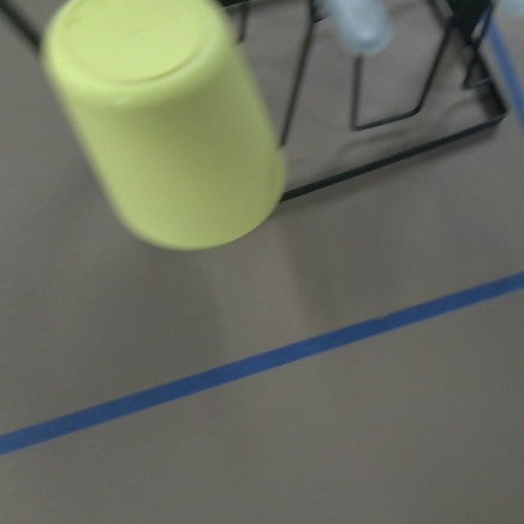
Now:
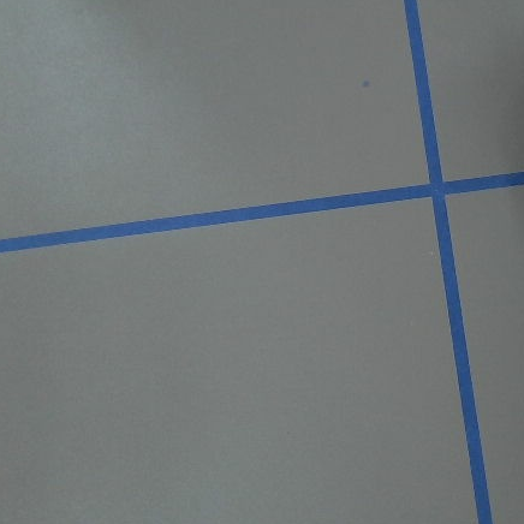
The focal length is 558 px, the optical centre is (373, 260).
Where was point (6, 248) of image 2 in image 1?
out of view
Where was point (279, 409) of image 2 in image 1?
out of view
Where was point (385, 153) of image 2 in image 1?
out of view
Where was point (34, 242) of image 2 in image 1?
out of view
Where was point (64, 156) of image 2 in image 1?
out of view
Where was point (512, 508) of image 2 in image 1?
out of view
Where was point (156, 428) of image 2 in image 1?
out of view
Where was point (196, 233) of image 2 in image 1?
out of view
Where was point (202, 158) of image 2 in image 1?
out of view
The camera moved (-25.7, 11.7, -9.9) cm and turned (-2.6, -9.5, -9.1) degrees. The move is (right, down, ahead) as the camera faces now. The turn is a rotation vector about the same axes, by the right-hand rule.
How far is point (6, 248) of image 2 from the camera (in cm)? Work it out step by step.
Match in image 1: out of view, so can't triangulate
Estimated depth: about 43.7 cm
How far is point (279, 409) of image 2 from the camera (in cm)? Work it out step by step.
Match in image 1: out of view, so can't triangulate
Estimated depth: about 41.9 cm
